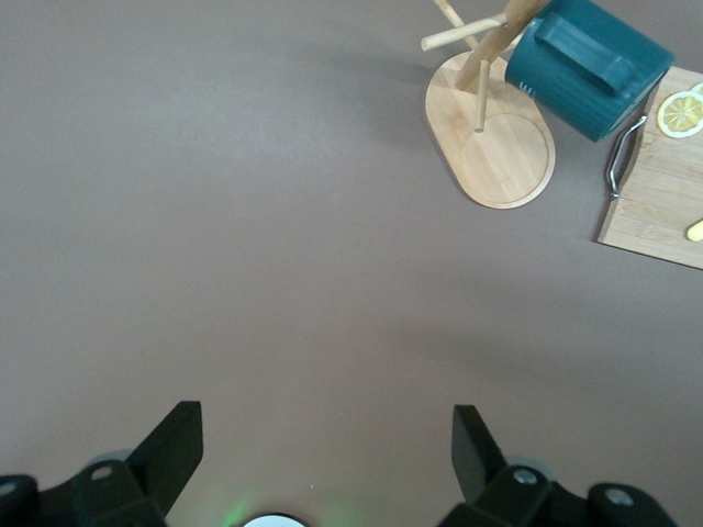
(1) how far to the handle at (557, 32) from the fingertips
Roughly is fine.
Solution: 13in
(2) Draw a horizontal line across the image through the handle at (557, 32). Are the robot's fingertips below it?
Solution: yes
